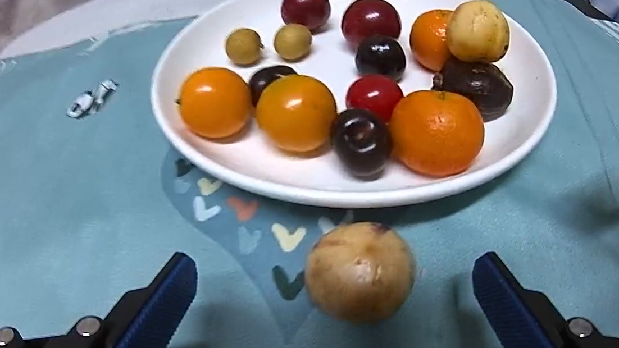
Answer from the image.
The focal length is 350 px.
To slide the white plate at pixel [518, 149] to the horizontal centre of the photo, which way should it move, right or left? left
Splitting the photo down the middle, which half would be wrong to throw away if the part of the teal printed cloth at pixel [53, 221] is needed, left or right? left
